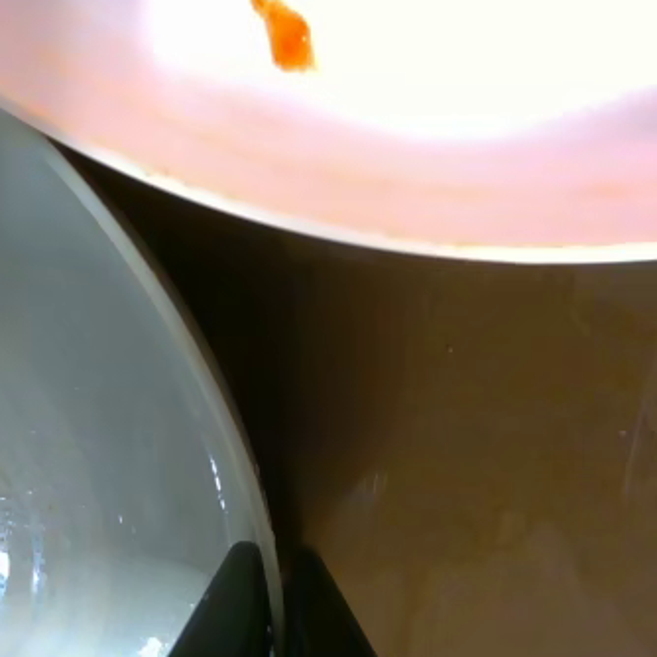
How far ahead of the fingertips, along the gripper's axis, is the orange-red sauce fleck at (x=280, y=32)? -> For the fingertips to be even with the orange-red sauce fleck at (x=280, y=32), the arm must advance 17 mm.
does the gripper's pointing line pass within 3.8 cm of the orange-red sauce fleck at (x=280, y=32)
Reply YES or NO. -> NO.
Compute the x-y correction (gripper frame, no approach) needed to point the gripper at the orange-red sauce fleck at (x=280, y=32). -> The alignment correction needed for the orange-red sauce fleck at (x=280, y=32) in gripper coordinates is 1 mm to the right and 73 mm up.
